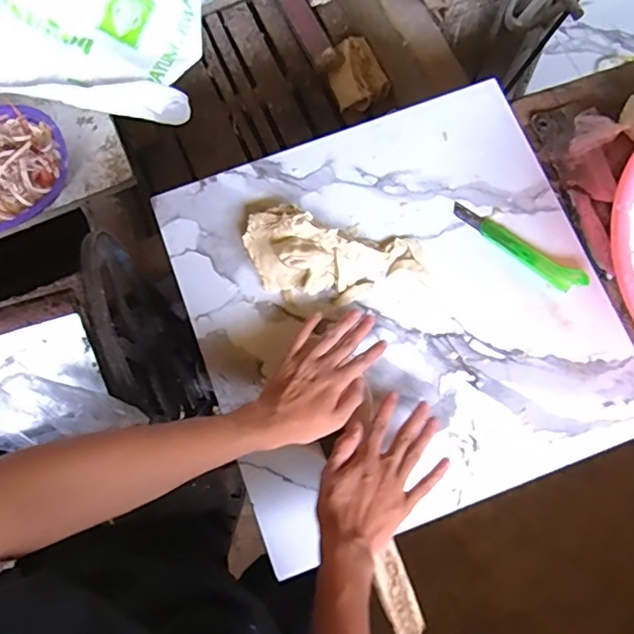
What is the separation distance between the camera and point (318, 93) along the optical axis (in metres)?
1.157

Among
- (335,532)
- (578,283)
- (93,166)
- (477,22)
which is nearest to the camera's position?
(335,532)

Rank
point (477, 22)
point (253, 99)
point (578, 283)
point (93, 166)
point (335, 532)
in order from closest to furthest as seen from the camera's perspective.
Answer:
point (335, 532)
point (578, 283)
point (93, 166)
point (477, 22)
point (253, 99)

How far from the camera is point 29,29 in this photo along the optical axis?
896 millimetres

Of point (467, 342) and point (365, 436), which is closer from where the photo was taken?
point (365, 436)

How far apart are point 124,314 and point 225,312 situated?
0.390ft

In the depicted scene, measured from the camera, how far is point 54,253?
969mm

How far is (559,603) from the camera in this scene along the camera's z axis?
1462 mm

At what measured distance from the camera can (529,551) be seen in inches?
56.70

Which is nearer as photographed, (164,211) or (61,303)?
(61,303)

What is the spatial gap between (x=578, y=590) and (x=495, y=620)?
0.241m

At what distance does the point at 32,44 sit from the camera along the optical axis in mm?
905

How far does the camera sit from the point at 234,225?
0.688 meters

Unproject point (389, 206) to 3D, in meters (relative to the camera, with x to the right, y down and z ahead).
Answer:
(0.095, -0.143, 0.695)

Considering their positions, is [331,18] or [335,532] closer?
[335,532]

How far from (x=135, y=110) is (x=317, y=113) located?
40.3 centimetres

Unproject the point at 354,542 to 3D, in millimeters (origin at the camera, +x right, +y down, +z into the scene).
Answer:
(36, 215, 508)

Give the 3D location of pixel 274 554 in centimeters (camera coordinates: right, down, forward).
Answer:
(-4.7, 26.8, 60.2)

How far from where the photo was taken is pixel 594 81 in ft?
2.500

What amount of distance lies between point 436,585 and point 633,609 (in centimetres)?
55.0

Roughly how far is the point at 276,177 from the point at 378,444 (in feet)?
1.207

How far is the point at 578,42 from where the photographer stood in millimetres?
1699

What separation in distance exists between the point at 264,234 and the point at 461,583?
3.973 feet
